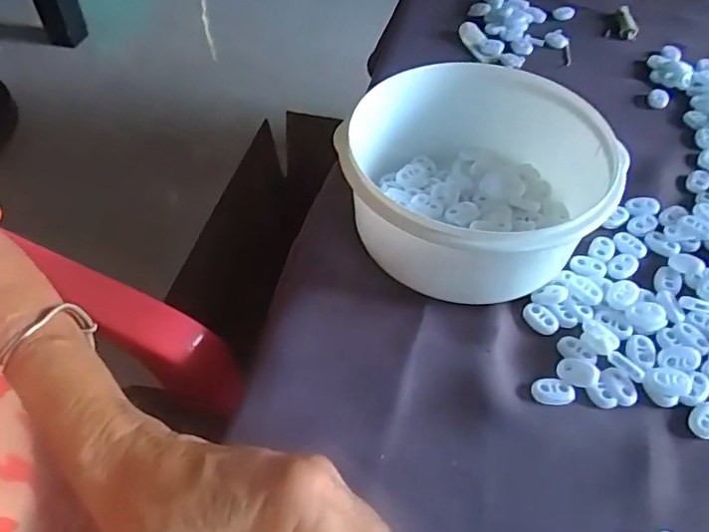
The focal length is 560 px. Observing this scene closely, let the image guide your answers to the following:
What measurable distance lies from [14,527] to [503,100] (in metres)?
0.359

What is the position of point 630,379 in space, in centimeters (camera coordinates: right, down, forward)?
(15.2, 6.2, 30.8)

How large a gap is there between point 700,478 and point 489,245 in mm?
161

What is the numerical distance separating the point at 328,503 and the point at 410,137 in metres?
0.289

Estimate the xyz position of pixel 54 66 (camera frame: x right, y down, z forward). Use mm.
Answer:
(-1065, -708, 1983)

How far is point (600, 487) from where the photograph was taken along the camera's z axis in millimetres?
278

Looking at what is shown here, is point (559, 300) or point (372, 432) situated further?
point (559, 300)

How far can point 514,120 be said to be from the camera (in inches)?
15.72

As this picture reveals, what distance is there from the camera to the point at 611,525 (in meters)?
0.268

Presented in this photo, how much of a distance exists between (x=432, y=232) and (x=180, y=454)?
0.524 ft

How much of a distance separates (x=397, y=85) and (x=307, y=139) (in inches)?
17.53

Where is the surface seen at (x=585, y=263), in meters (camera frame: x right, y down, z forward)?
(0.149, -0.002, 0.361)

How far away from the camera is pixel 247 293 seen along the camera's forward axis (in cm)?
74.6

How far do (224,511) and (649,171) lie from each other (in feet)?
1.253

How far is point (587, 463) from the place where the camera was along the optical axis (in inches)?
11.23

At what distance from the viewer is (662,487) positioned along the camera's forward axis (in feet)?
0.917

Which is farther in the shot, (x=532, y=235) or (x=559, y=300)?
(x=559, y=300)

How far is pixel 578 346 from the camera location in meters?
0.322

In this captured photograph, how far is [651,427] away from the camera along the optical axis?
296mm

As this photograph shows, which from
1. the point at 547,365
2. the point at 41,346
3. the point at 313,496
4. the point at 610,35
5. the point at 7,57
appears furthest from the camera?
the point at 7,57

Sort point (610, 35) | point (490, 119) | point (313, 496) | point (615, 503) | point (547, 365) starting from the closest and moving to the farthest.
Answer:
point (313, 496)
point (615, 503)
point (547, 365)
point (490, 119)
point (610, 35)

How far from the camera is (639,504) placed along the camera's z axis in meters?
0.274

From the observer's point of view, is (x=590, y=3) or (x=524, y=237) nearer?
(x=524, y=237)
